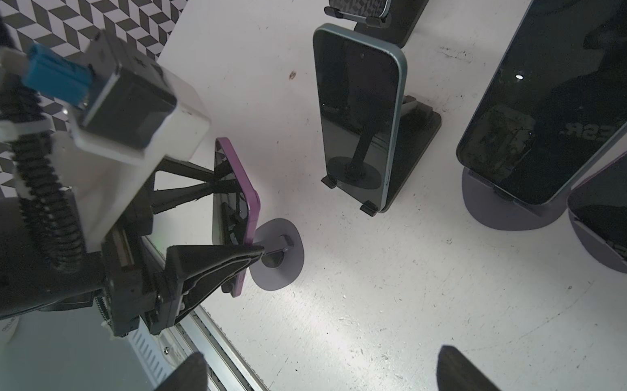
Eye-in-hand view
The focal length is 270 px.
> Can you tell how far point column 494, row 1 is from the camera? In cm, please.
About 30.0 centimeters.
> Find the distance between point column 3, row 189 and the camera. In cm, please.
About 48.8 centimeters.
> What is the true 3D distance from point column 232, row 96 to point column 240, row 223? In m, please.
About 0.301 meters.
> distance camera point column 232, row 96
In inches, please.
About 17.2 inches.
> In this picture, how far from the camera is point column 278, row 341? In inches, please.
About 12.2 inches.
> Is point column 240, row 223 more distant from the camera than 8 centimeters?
Yep.
